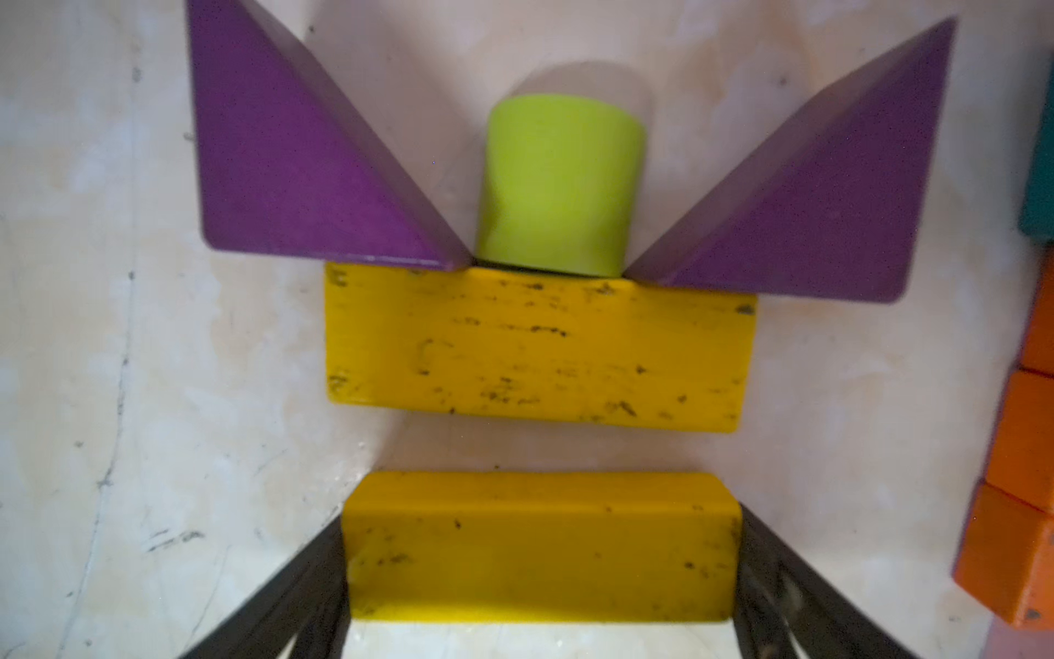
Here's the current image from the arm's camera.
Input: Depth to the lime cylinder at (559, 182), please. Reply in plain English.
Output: From the lens, the lime cylinder at (559, 182) is about 7.0 cm away.
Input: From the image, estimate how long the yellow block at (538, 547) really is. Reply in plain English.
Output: The true length of the yellow block at (538, 547), not its pixel size, is 8.8 cm.
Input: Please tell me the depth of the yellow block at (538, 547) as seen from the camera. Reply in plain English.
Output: The picture puts the yellow block at (538, 547) at a depth of 8.2 cm.
